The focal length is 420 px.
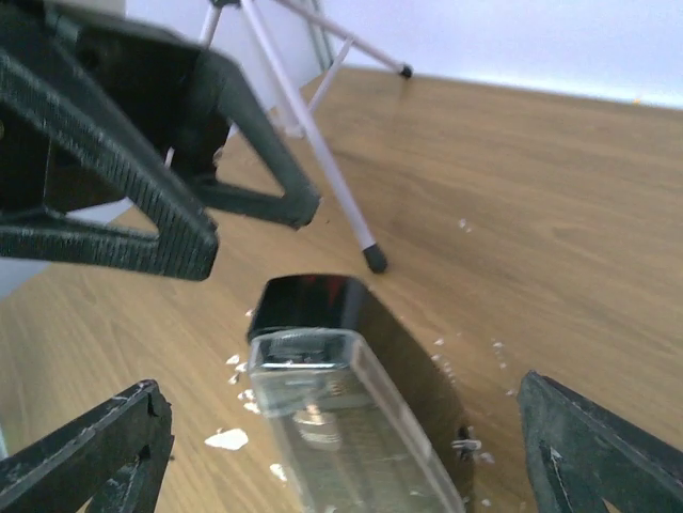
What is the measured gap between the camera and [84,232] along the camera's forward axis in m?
0.11

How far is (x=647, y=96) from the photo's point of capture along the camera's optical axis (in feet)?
1.60

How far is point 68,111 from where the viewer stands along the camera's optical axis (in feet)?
0.32

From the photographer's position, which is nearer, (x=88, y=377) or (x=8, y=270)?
(x=88, y=377)

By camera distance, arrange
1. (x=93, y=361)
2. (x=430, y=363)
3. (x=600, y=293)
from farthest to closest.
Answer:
(x=93, y=361) → (x=600, y=293) → (x=430, y=363)

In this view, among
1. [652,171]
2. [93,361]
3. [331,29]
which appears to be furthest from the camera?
[331,29]

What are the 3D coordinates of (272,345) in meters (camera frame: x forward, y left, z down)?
(0.131, 0.022, 0.027)

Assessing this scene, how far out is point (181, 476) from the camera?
12.56 inches

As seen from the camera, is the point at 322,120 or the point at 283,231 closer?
the point at 283,231

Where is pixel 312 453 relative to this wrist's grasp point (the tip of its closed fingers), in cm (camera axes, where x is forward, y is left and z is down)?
(5.7, 1.2, 3.9)

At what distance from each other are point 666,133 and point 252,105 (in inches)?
18.17

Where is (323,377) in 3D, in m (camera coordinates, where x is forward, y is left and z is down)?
(0.126, 0.006, 0.036)

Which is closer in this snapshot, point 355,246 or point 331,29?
point 355,246

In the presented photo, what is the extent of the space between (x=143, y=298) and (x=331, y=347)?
1.378 ft

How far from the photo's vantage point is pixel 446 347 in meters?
0.33

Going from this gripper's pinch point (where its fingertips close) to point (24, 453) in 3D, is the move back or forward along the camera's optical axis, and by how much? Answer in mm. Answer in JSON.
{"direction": "back", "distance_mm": 35}

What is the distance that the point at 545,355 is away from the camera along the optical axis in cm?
30.7

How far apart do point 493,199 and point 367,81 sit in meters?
0.38

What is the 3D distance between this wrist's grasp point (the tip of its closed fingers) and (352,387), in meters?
0.03

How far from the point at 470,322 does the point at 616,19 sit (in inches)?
15.40

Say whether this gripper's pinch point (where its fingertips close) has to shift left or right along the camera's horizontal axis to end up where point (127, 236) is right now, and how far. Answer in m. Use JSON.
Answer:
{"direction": "left", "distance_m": 0.059}

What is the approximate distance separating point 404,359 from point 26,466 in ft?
0.43

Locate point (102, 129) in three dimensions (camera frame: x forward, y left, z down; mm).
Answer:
(100, 58, -31)

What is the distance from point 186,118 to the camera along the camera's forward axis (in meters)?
0.18

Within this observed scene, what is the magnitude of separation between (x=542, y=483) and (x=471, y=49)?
64.6cm

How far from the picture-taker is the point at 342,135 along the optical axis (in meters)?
0.61

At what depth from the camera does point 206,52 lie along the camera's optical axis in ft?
0.55
